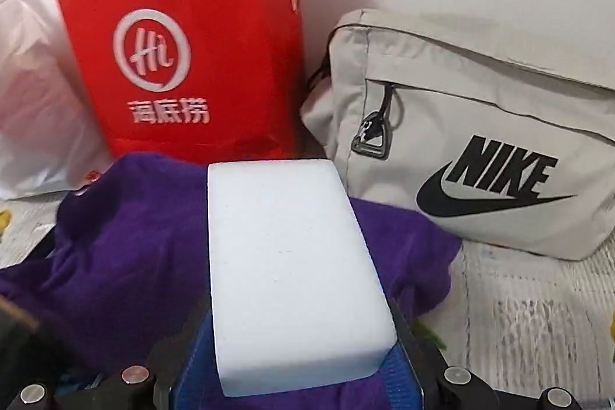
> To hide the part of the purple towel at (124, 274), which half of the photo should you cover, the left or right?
left
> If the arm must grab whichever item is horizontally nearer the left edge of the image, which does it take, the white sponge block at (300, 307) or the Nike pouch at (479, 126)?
the white sponge block
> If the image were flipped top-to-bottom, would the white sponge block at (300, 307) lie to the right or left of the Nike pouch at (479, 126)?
left
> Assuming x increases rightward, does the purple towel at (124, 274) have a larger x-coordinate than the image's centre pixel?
no
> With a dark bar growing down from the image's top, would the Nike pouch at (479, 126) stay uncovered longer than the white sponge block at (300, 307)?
no
